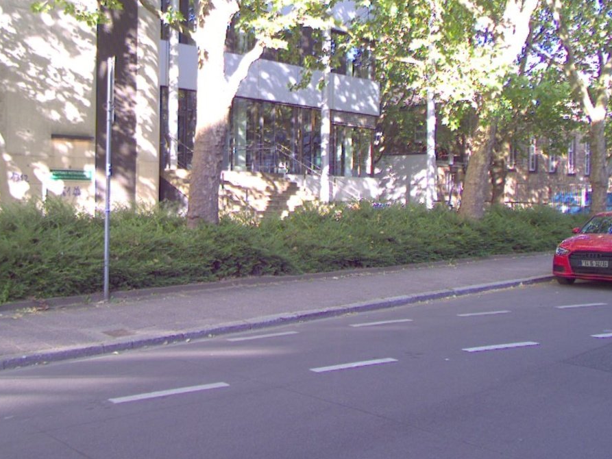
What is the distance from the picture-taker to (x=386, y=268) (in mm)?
14097

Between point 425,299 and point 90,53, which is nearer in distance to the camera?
point 425,299

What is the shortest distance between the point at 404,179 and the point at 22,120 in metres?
32.1

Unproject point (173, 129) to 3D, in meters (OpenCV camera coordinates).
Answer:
(-4.18, -3.03, 20.95)

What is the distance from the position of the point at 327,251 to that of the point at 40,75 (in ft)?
29.6

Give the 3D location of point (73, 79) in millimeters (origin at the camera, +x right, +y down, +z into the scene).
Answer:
(-6129, -3806, 17197)

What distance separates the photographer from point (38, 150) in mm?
16554

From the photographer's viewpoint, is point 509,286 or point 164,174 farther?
point 164,174

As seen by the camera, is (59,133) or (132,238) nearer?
(132,238)

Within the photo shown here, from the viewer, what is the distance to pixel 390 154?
46.0 meters

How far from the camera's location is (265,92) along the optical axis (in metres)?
29.3

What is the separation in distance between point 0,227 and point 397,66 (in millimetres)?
38035

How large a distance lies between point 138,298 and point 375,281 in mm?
4561

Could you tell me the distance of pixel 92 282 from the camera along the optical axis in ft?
29.8

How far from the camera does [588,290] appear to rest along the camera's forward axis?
12669 millimetres

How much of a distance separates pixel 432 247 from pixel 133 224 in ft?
23.8

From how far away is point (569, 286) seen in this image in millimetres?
13320

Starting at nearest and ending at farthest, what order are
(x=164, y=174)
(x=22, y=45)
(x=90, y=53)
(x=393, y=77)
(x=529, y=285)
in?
(x=529, y=285) → (x=22, y=45) → (x=90, y=53) → (x=164, y=174) → (x=393, y=77)

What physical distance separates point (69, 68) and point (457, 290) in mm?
11232

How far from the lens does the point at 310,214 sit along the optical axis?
48.1 ft

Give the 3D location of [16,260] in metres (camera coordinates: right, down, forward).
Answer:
(-3.86, 0.41, 8.65)

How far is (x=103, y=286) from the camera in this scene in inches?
363

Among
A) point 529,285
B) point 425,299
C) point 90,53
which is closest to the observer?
point 425,299
